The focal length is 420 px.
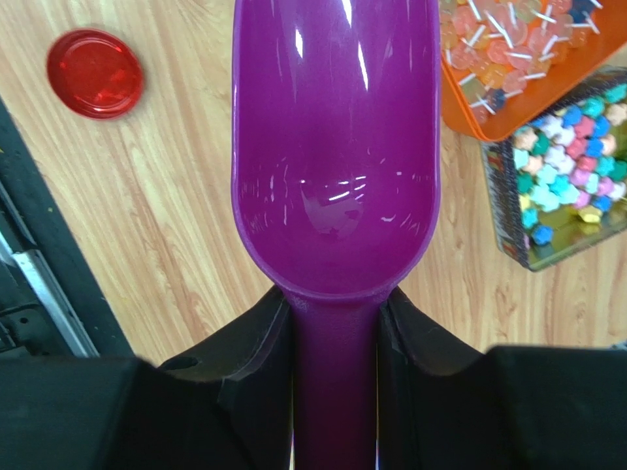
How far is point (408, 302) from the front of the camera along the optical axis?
11.0 centimetres

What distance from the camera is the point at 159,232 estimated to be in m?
0.391

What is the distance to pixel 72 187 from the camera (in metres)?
0.359

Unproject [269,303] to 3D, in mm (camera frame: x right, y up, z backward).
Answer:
(-11, -18, -111)

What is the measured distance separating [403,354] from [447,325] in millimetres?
480

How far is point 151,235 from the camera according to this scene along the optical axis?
0.391m

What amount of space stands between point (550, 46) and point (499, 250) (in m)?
0.225

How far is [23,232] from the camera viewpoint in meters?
0.372

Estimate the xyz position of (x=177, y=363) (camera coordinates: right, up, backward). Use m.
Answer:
(-0.024, -0.022, -0.075)

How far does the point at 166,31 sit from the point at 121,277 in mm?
219

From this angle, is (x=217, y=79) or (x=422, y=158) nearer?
(x=422, y=158)

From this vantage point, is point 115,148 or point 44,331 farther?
point 44,331

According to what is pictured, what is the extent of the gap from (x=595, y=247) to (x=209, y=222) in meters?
0.486

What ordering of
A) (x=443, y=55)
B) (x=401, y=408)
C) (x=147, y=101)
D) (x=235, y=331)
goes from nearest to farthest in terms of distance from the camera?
(x=401, y=408), (x=235, y=331), (x=147, y=101), (x=443, y=55)

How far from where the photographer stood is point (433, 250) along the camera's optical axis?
47.1cm

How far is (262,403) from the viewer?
71 mm

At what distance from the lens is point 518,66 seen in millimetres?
395
